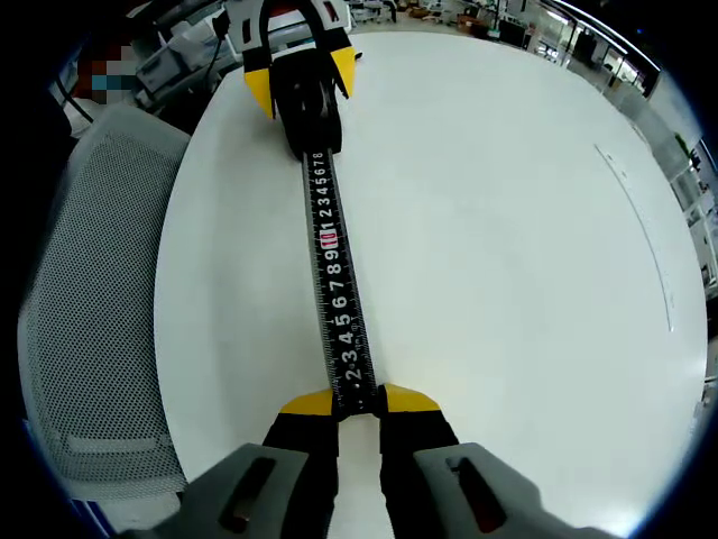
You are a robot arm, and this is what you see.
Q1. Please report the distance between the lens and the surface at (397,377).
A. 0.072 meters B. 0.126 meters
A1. B. 0.126 meters

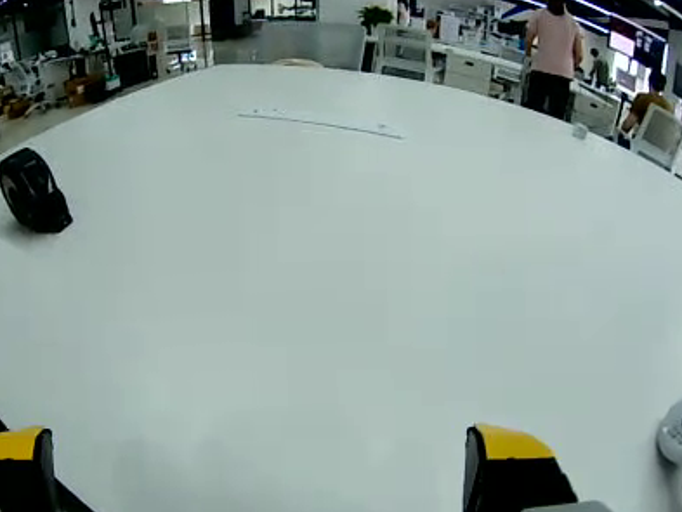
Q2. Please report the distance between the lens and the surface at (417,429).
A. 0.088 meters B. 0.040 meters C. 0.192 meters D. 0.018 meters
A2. C. 0.192 meters

